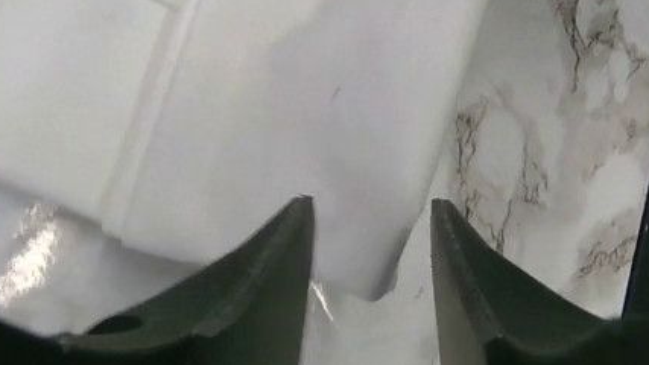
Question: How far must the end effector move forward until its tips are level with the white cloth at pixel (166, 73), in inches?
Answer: 3.0 in

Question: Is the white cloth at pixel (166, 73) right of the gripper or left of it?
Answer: Left

